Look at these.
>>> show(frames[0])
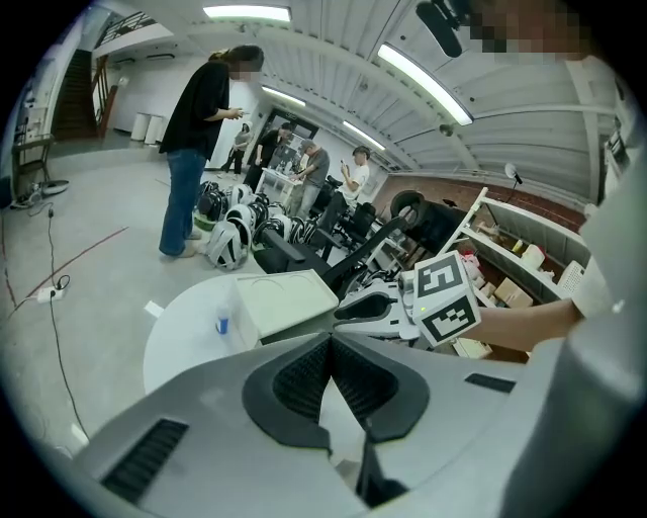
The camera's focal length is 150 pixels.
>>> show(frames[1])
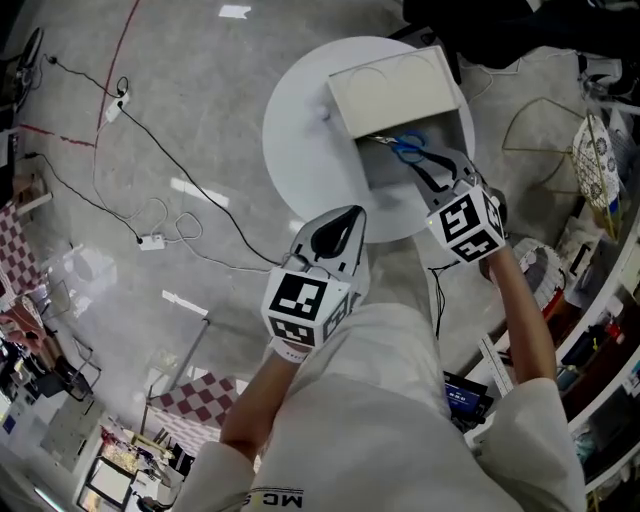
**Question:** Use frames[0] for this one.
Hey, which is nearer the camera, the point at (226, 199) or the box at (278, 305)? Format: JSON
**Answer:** {"estimate": "box at (278, 305)"}

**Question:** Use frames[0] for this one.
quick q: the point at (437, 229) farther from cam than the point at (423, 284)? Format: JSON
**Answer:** {"estimate": true}

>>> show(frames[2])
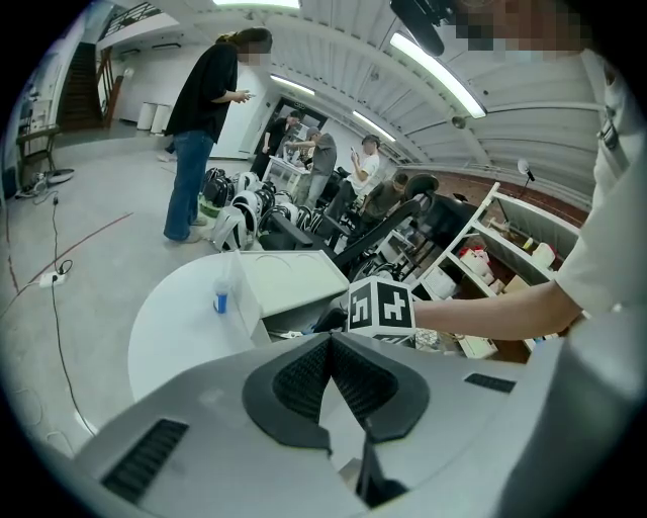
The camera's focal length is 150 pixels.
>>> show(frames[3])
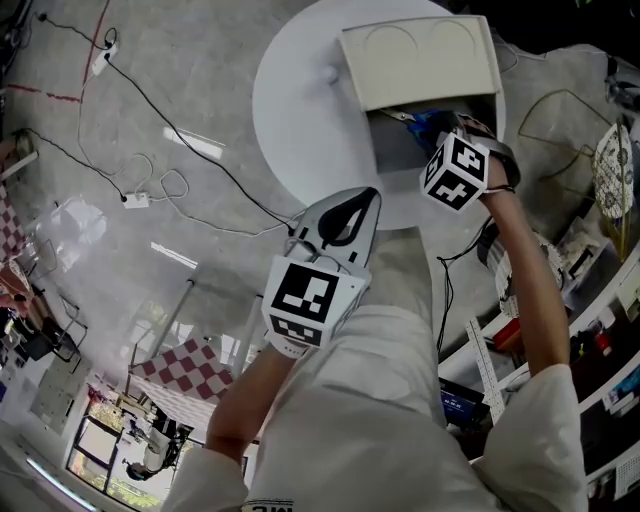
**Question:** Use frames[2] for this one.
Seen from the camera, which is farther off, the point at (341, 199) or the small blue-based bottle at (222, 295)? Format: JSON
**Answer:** {"estimate": "point at (341, 199)"}

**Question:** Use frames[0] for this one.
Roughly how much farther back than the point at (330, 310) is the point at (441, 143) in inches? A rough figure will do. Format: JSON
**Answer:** {"estimate_in": 62}

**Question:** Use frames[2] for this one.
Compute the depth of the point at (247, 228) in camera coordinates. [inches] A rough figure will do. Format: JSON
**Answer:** {"estimate_in": 45}

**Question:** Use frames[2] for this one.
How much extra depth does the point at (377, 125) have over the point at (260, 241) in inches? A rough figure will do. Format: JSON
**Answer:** {"estimate_in": 73}

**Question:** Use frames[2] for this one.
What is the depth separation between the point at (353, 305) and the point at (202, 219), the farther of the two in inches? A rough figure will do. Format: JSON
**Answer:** {"estimate_in": 40}

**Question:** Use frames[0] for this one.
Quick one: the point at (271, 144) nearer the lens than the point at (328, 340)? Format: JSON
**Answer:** {"estimate": false}

